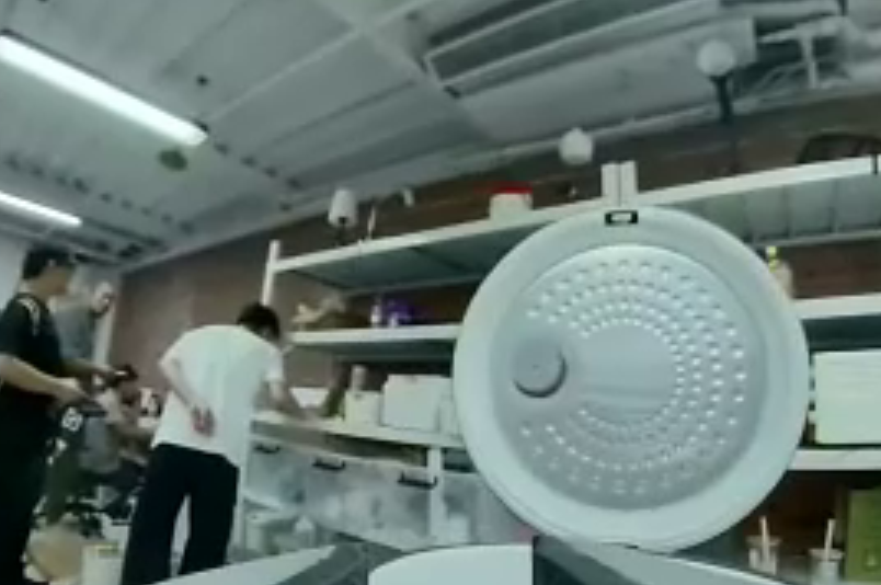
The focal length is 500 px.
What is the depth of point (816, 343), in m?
1.60
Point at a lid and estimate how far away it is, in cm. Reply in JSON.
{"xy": [629, 353], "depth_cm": 36.8}
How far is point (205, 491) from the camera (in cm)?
173.7
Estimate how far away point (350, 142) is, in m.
3.29
